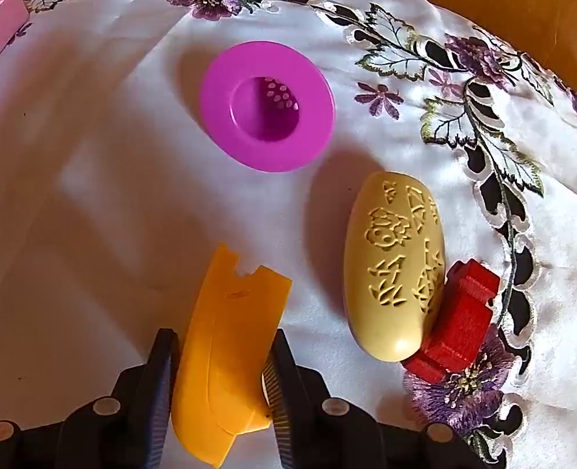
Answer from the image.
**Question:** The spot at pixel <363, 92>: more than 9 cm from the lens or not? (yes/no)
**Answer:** yes

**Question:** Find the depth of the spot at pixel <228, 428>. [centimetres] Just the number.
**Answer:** 9.3

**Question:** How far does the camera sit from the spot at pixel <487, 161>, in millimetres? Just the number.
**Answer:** 184

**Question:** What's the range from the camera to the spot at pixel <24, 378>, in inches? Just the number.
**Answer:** 3.9

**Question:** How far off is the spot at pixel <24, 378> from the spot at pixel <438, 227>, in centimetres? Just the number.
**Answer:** 17.3

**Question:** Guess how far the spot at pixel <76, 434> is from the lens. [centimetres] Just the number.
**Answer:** 5.6

